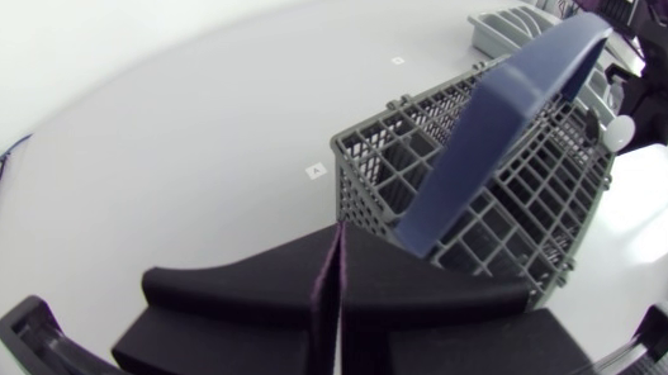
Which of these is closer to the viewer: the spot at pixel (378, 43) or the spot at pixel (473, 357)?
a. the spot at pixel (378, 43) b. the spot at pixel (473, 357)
b
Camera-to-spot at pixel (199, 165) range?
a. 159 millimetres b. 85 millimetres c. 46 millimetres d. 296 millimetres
d
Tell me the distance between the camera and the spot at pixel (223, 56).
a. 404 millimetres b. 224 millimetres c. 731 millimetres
a
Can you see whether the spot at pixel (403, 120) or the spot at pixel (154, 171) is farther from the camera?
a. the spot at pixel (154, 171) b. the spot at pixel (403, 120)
a
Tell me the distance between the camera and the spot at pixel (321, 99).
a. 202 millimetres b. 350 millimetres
b
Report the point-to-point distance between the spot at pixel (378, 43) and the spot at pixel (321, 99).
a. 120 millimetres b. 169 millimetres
b
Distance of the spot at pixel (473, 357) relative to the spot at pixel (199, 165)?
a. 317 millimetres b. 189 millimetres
a
